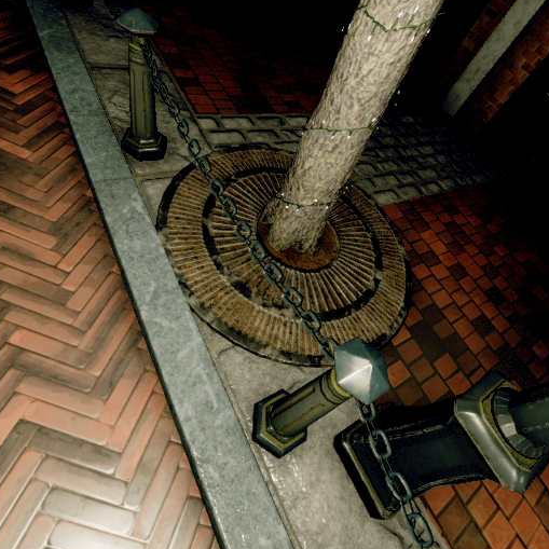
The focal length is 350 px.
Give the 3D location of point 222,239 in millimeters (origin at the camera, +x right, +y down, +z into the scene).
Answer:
(-319, -228, 2221)

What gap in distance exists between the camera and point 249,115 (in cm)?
305

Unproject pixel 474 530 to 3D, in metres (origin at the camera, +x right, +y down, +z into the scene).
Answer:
(1.03, 1.30, 1.80)

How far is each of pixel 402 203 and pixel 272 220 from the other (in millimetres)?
1484

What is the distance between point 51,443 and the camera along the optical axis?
1.60 meters

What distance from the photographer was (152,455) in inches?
66.0

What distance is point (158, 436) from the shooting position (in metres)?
1.72

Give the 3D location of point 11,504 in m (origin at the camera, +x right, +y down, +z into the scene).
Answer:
(-0.99, 0.86, 1.47)

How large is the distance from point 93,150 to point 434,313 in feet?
8.54

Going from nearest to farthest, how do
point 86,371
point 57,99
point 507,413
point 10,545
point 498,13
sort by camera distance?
point 507,413 → point 10,545 → point 86,371 → point 57,99 → point 498,13

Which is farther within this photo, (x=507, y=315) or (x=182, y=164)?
(x=507, y=315)

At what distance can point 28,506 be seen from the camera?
148 centimetres

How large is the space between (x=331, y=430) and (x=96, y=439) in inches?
42.7

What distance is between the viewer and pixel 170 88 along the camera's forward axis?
9.51ft

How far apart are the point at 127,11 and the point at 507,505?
3.33 meters

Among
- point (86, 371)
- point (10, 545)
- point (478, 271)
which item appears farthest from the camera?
point (478, 271)

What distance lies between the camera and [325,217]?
7.09 feet

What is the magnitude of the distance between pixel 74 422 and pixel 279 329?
3.38ft

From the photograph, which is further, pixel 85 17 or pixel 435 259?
pixel 85 17

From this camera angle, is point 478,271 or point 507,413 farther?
point 478,271

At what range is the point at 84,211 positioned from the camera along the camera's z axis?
2215mm

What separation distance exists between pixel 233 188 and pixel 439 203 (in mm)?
2132

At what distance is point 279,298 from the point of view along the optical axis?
6.96 feet
